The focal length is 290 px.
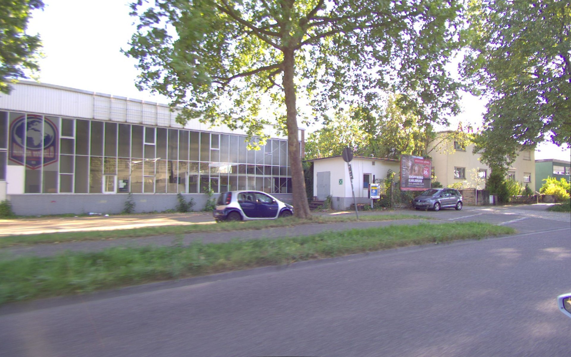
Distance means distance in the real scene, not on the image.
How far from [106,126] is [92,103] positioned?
3658 millimetres

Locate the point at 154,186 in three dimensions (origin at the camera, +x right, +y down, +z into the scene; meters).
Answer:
(-10.16, 0.41, 22.35)

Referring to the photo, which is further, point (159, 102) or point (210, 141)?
point (210, 141)

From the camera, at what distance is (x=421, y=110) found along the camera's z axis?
425 inches

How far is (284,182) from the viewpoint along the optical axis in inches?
1118

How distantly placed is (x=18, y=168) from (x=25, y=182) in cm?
90

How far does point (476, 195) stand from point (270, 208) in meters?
24.7

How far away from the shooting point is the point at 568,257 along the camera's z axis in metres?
5.80

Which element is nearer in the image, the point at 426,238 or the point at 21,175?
the point at 426,238

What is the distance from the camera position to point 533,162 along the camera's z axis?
49.9m

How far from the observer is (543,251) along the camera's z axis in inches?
248

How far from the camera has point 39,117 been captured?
61.9 feet

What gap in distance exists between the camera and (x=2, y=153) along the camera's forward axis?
18.0m

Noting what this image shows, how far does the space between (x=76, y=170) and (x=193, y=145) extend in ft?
26.4

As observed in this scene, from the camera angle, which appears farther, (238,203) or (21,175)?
(21,175)

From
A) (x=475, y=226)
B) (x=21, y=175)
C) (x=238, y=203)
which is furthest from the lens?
(x=21, y=175)

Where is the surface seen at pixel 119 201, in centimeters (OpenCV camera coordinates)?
(-1216, 142, 2112)

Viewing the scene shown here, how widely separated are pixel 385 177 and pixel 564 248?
15.5m

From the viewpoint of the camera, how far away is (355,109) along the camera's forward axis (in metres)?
13.2

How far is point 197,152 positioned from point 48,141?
9.60 m

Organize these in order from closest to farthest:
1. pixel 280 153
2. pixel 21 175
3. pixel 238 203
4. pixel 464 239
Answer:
pixel 464 239 → pixel 238 203 → pixel 21 175 → pixel 280 153

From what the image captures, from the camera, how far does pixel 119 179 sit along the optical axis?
69.4ft

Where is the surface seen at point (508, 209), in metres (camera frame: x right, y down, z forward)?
(14.44, 1.80, 19.17)
